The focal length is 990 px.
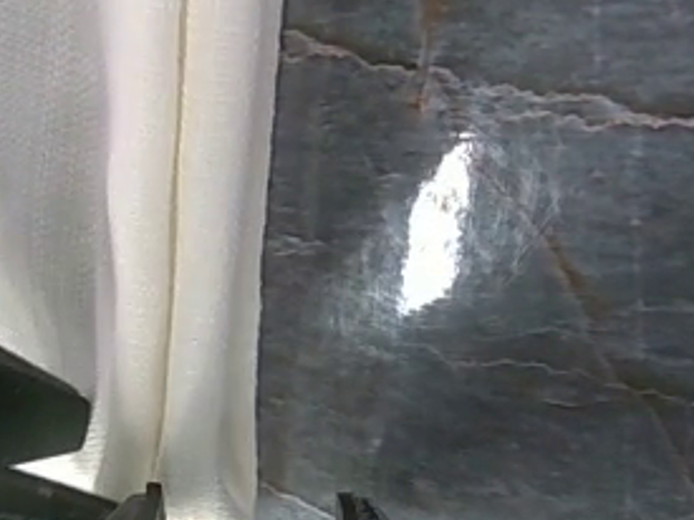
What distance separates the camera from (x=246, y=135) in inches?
5.67

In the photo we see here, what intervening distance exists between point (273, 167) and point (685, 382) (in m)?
0.064

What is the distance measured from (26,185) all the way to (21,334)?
28mm

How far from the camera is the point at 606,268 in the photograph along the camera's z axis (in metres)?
0.129

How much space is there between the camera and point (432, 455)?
0.485 ft

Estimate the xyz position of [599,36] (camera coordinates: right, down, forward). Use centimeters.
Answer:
(2.9, -2.6, 12.3)

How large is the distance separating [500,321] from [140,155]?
0.060 metres

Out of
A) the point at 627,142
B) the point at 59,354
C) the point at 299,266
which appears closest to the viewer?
the point at 627,142

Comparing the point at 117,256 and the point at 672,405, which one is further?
the point at 117,256

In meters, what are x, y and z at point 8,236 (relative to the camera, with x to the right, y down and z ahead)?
(-0.059, -0.004, 0.169)

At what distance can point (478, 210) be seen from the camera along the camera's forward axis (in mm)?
135

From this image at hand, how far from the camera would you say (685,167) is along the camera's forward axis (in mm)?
122

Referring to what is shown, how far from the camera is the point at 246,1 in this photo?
0.457 feet

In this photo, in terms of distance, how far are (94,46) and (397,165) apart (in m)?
0.050

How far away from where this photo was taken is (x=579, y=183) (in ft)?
0.421

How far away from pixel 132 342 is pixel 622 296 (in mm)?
77

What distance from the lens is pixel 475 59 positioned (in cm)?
13.0

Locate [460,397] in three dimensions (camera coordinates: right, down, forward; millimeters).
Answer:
(16, 20, 143)

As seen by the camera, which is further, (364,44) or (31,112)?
(31,112)

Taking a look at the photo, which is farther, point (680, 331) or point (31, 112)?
point (31, 112)

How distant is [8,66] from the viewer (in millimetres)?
160

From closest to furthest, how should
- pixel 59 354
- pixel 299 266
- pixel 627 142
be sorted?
1. pixel 627 142
2. pixel 299 266
3. pixel 59 354

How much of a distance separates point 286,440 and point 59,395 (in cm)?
3.8
